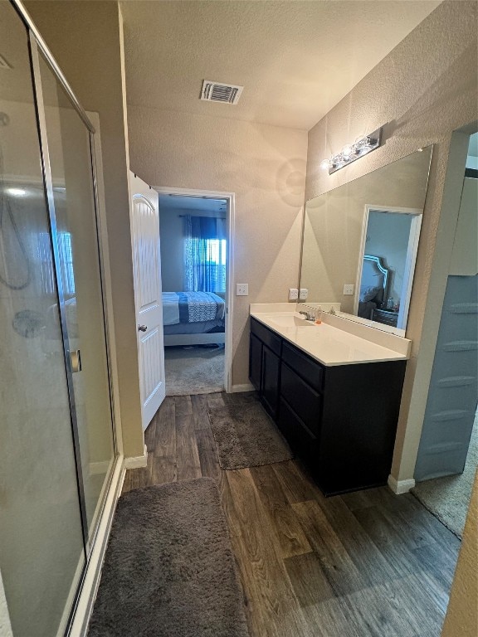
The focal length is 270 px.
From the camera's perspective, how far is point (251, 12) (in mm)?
1422

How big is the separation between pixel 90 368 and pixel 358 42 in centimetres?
248

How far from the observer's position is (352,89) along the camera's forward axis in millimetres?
1976

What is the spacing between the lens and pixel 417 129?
4.89ft

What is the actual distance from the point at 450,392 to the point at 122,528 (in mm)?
2020

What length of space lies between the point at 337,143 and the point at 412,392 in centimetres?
197

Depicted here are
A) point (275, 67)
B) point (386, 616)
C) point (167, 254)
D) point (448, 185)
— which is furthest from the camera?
point (167, 254)

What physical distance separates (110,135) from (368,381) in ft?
6.76

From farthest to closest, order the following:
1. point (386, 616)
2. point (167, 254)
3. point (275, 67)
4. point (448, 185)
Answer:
1. point (167, 254)
2. point (275, 67)
3. point (448, 185)
4. point (386, 616)

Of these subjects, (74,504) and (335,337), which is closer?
(74,504)

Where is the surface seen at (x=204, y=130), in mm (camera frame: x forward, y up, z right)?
(2369, 1654, -303)

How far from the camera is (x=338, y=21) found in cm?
146

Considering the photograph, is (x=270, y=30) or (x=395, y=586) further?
(x=270, y=30)

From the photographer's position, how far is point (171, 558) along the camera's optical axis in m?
1.28

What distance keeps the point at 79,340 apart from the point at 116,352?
0.91 ft

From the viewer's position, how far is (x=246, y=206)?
102 inches

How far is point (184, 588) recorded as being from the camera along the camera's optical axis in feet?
3.82

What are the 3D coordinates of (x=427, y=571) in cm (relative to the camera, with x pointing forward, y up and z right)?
(126, -118, 88)

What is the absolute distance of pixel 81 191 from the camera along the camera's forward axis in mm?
1511

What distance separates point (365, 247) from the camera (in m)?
2.00

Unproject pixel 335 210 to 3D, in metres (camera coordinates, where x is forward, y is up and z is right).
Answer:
(2.29, 0.92, 0.82)

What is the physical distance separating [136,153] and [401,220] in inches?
83.9

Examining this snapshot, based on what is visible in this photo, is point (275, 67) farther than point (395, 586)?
Yes
